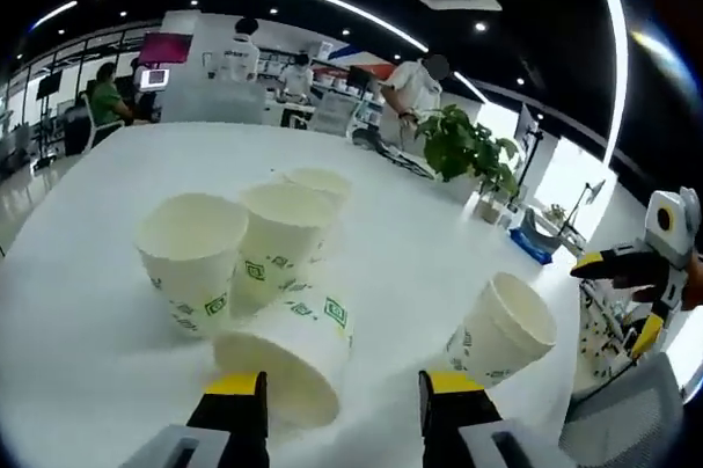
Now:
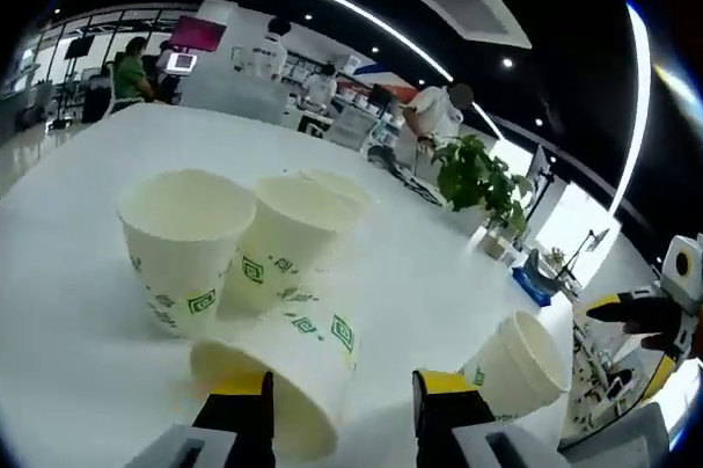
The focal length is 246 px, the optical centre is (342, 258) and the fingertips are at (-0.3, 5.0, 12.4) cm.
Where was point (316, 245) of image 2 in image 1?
[304, 240]
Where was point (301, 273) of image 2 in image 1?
[296, 266]
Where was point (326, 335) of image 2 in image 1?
[320, 315]
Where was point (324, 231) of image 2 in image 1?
[308, 228]
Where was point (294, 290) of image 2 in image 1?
[293, 281]
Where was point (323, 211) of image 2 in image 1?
[306, 210]
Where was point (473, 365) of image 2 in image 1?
[461, 330]
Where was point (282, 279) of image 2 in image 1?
[280, 274]
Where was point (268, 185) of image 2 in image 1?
[254, 196]
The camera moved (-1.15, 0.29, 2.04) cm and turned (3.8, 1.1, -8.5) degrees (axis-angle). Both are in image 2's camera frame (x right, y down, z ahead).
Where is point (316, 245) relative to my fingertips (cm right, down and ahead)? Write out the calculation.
Match in image 1: (304, 240)
Lens distortion: small
Corrected for the turn = (304, 240) rotated by (-3.8, -1.1, 8.5) degrees = (301, 250)
Parallax in x = 301 - 316 = -15 px
Pixels from centre = 301 - 342 = -41 px
Depth = (focal length * move right - pixels from centre * move ahead) / parallax = (246 * (-1.15) - (-41) * 2.04) / (-15) = (-282.9 - (-83.64)) / (-15) = -199.26 / (-15) = 13.3 cm
Right of the camera = (x - centre x) * depth / focal length = (316 - 342) * 13.3 / 246 = -1.4 cm
Down from the camera = (y - centre y) * depth / focal length = (245 - 258) * 13.3 / 246 = -0.7 cm
From the fingertips = (right, down, depth) - fingertips = (-1.4, -0.7, 13.3) - (-0.3, 5.0, 12.4) = (-1.1, -5.7, 0.9) cm
Is that point where the fingertips would close? no
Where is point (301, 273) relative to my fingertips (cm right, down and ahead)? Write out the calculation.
Match in image 1: (296, 266)
Lens distortion: small
Corrected for the turn = (296, 266) rotated by (-3.8, -1.1, 8.5) degrees = (289, 275)
Parallax in x = 289 - 301 = -12 px
Pixels from centre = 289 - 342 = -53 px
Depth = (focal length * move right - pixels from centre * move ahead) / parallax = (246 * (-1.15) - (-53) * 2.04) / (-12) = (-282.9 - (-108.12)) / (-12) = -174.78 / (-12) = 14.6 cm
Right of the camera = (x - centre x) * depth / focal length = (301 - 342) * 14.6 / 246 = -2.4 cm
Down from the camera = (y - centre y) * depth / focal length = (273 - 258) * 14.6 / 246 = 0.9 cm
From the fingertips = (right, down, depth) - fingertips = (-2.4, 0.9, 14.6) - (-0.3, 5.0, 12.4) = (-2.1, -4.1, 2.2) cm
Is that point where the fingertips would close? no
